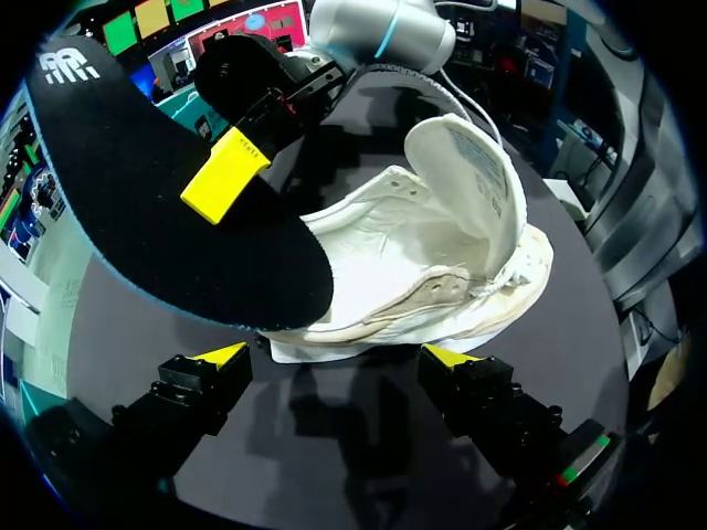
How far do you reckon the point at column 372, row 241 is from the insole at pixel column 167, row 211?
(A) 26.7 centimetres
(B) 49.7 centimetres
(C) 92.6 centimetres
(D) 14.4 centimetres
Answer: (D) 14.4 centimetres
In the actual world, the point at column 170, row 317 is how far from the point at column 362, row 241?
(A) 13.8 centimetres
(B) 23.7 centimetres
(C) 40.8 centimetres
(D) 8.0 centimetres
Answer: (B) 23.7 centimetres
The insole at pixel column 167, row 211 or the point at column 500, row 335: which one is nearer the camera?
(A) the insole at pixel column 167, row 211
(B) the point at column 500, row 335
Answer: (A) the insole at pixel column 167, row 211
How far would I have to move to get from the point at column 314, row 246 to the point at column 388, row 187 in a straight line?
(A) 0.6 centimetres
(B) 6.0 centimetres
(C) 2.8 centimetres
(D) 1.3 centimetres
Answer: (B) 6.0 centimetres
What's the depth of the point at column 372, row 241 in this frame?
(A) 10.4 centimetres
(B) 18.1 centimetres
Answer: (B) 18.1 centimetres
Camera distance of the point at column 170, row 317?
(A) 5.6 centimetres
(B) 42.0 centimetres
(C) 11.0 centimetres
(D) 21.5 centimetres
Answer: (D) 21.5 centimetres
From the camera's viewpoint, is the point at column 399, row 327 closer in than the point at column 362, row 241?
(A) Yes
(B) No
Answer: (A) Yes
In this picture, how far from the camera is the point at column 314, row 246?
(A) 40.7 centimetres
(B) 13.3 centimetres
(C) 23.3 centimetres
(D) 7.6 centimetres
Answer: (B) 13.3 centimetres
